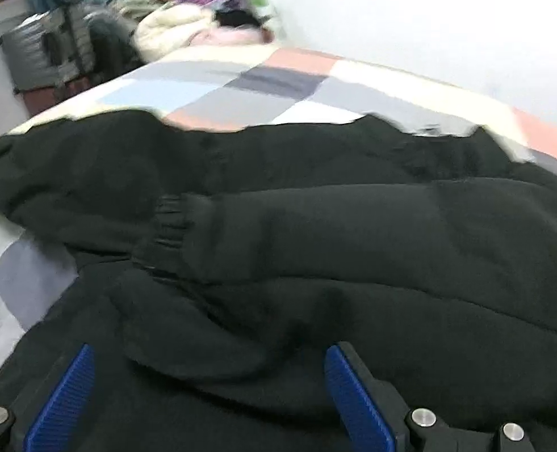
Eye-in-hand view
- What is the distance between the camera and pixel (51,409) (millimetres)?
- The camera is 62 millimetres from pixel (51,409).
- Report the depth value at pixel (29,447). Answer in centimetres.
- 4.8 centimetres from the camera.
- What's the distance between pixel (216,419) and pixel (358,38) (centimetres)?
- About 186.1 centimetres, straight-line.
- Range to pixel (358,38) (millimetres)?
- Somewhere near 1606 millimetres.
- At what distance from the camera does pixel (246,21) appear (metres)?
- 1.663 metres or so.
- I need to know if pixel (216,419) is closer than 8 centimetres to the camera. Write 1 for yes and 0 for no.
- 0
